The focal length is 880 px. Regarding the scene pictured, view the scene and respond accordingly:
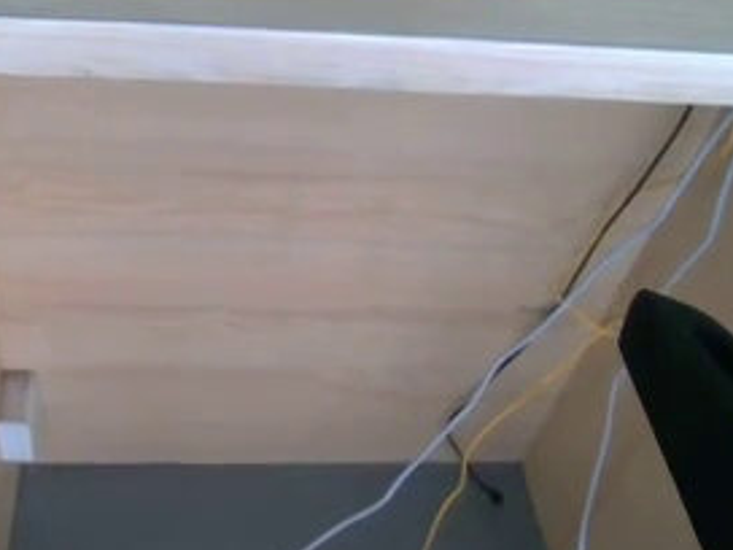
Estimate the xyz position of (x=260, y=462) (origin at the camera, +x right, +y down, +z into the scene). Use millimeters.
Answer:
(-152, 270, 1296)

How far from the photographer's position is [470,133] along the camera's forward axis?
0.95 meters

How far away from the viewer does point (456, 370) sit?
1.21m

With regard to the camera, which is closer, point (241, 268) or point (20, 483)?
point (241, 268)

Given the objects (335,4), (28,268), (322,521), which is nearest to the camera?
(335,4)

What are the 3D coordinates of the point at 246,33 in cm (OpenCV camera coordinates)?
(-3.3, -6.5, 25.2)

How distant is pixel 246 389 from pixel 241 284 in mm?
191

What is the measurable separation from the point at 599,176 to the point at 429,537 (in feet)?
1.80

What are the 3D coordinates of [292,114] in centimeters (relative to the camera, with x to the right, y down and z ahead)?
(-7.3, -15.4, 89.9)

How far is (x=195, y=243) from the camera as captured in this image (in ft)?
3.25

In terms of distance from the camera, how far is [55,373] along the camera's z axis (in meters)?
1.09

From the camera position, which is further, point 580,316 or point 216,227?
point 580,316

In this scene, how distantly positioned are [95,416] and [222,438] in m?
0.18

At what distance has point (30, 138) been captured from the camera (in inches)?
33.87

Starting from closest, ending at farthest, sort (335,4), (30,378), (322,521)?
(335,4)
(30,378)
(322,521)

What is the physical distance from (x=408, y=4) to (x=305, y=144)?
2.132 feet

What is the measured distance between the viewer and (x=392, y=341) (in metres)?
1.16

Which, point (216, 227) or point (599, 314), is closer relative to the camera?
point (216, 227)

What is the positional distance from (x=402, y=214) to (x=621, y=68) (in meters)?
0.73

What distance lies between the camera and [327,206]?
988 mm

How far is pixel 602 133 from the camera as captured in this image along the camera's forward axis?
3.229 feet

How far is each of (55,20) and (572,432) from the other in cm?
110.3

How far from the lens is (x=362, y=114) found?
91.5 cm
